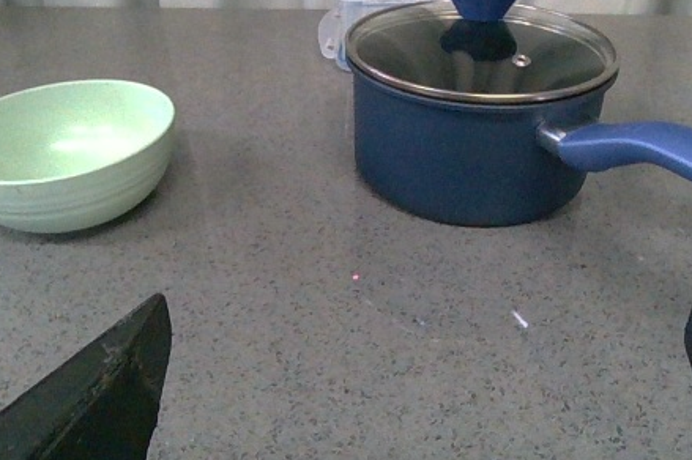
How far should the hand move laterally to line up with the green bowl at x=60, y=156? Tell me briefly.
For the green bowl at x=60, y=156: 21.9 centimeters to the left.

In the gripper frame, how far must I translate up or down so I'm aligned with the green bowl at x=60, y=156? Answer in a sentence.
The TCP, moving up or down in gripper coordinates to center on the green bowl at x=60, y=156, needs to go 13.8 centimeters down.

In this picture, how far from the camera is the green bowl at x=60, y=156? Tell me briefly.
43.2 centimeters.

